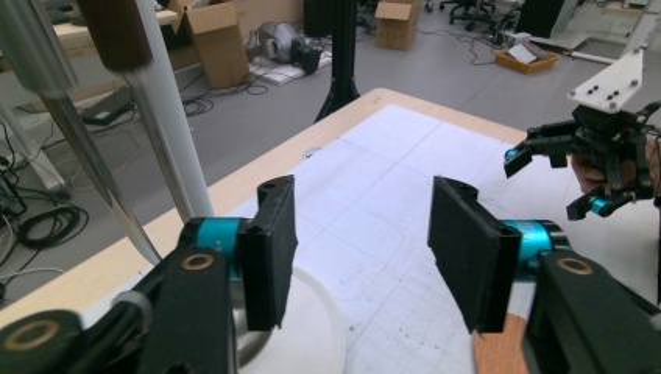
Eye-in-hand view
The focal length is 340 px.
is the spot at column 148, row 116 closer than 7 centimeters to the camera No
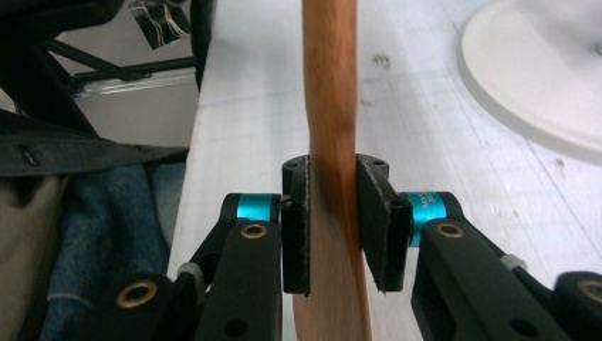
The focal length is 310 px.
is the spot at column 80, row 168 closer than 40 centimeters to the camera Yes
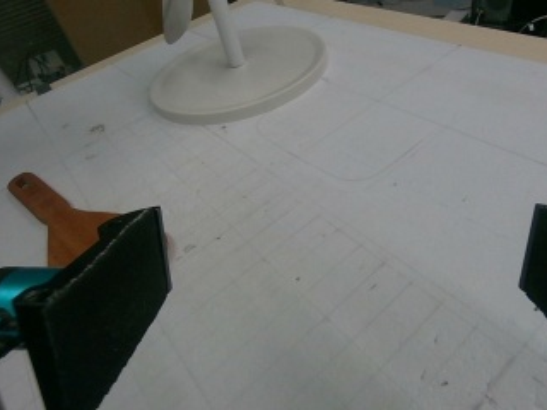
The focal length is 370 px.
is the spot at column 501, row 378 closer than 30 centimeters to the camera Yes
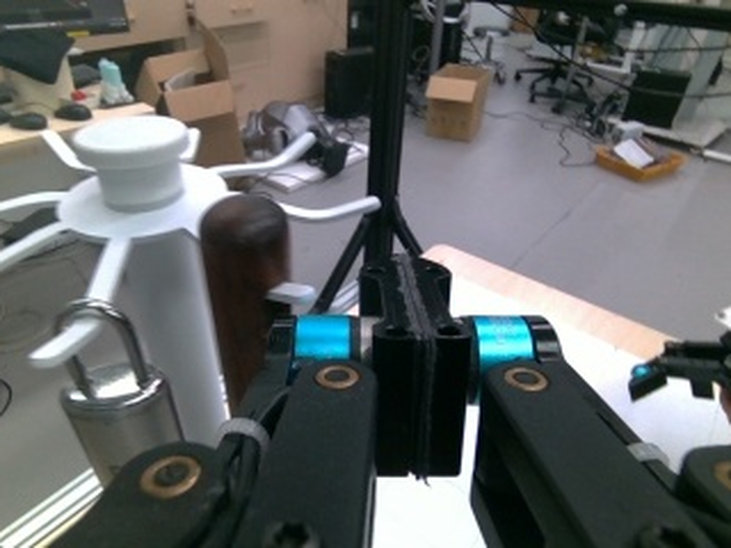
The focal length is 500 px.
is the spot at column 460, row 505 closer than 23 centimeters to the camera No
